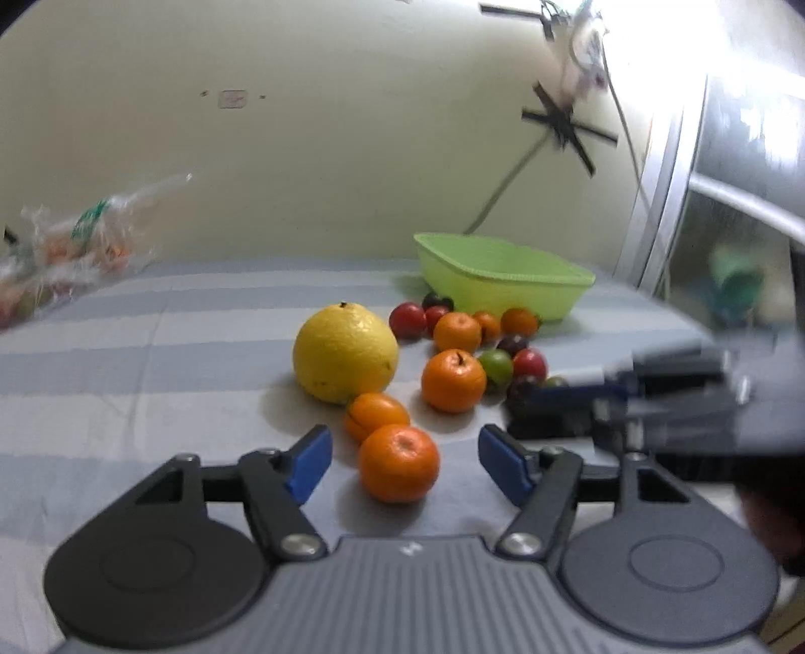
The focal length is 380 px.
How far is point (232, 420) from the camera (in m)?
0.207
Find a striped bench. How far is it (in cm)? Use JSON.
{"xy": [151, 362], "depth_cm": 23.8}
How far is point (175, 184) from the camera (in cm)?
37.7
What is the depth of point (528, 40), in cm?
41.4
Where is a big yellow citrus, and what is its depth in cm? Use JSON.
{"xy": [345, 352], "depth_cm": 20.5}
